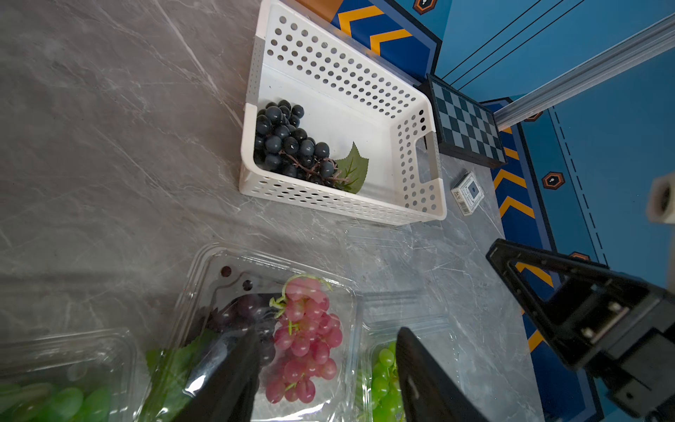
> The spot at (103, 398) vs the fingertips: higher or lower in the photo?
Lower
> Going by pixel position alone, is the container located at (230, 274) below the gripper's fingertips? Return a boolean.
False
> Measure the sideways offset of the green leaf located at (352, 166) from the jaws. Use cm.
right 3.1
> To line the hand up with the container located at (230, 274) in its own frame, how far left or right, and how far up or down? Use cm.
left 7.7, down 3.8
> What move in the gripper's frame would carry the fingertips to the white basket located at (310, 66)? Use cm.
left 2.8, up 10.4, forward 33.2
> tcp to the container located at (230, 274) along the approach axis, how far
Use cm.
8.0
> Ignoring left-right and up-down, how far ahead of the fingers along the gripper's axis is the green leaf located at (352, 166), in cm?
24.8
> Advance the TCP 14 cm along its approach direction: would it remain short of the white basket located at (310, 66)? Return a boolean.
True
